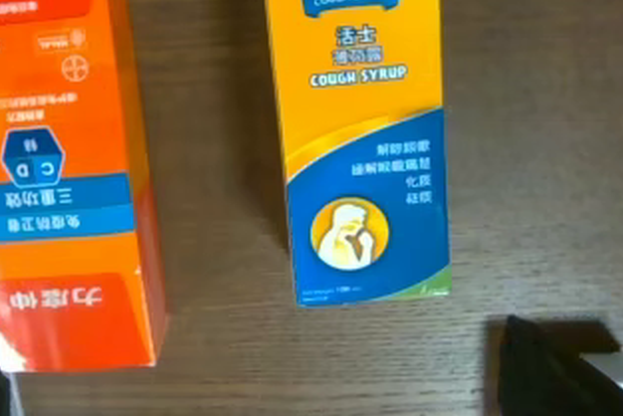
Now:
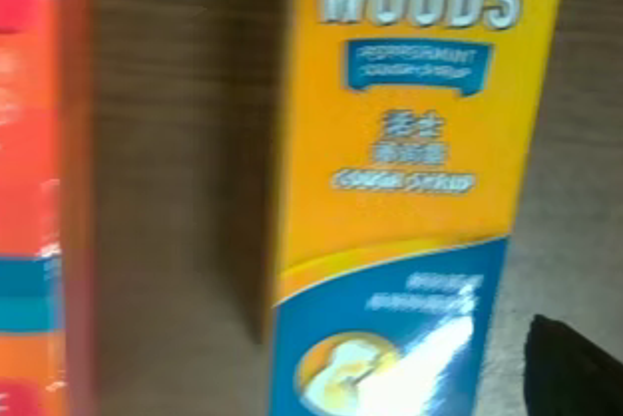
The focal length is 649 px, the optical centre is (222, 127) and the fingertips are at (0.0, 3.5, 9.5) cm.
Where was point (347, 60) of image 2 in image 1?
out of view
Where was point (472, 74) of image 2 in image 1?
out of view
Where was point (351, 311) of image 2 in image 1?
[340, 180]
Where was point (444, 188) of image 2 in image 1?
[387, 77]
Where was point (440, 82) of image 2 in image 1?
[368, 2]
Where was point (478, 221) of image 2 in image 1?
[416, 98]
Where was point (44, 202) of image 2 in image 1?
[115, 132]
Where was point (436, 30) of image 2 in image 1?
out of view
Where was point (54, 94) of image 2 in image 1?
[113, 54]
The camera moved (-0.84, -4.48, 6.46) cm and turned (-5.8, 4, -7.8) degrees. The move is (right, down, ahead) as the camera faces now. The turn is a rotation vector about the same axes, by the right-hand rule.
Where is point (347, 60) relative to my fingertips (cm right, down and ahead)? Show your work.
Match in image 1: out of view, so can't triangulate
Depth ~ 13.9 cm
Right of the camera = (x - centre x) * depth / focal length = (347 - 222) * 13.9 / 649 = 2.7 cm
Down from the camera = (y - centre y) * depth / focal length = (60 - 127) * 13.9 / 649 = -1.4 cm
From the fingertips = (right, down, depth) - fingertips = (2.7, -1.4, 13.9) - (0.0, 3.5, 9.5) = (2.7, -4.9, 4.4) cm
Between the fingers? no
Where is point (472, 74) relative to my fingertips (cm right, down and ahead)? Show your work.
Match in image 1: out of view, so can't triangulate
Depth ~ 13.9 cm
Right of the camera = (x - centre x) * depth / focal length = (472 - 222) * 13.9 / 649 = 5.4 cm
Down from the camera = (y - centre y) * depth / focal length = (74 - 127) * 13.9 / 649 = -1.1 cm
From the fingertips = (right, down, depth) - fingertips = (5.4, -1.1, 13.9) - (0.0, 3.5, 9.5) = (5.4, -4.6, 4.4) cm
Between the fingers? no
